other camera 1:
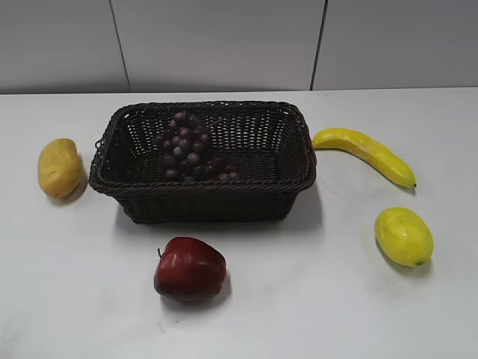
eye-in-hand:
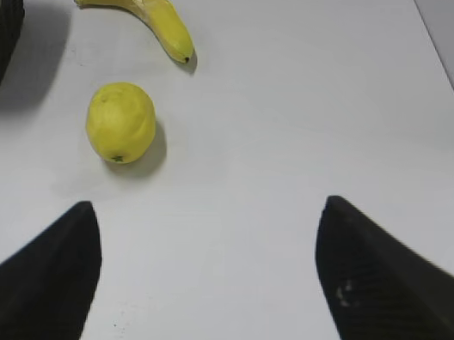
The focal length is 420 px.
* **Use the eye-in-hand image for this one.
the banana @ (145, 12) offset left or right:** Left by 7.0 cm.
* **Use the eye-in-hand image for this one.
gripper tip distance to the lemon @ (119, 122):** 25.7 cm.
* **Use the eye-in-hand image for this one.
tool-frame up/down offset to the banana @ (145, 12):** Up by 1.1 cm.
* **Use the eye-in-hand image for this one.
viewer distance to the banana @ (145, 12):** 49.6 cm.
